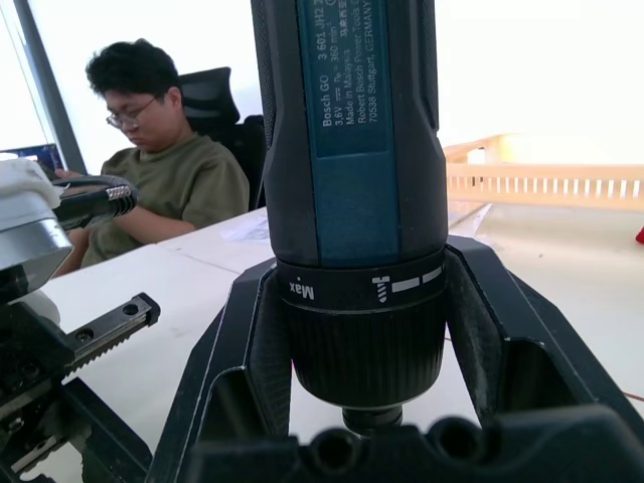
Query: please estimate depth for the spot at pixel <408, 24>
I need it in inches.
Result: Approx. 2.6 in
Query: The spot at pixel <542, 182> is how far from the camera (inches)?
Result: Approx. 17.2 in
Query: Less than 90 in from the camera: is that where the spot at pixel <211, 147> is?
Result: Yep
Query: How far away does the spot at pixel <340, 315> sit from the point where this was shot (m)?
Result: Approx. 0.075 m
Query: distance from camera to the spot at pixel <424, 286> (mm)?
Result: Approx. 77 mm
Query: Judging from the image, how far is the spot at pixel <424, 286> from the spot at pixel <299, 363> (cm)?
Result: Approx. 3.2 cm
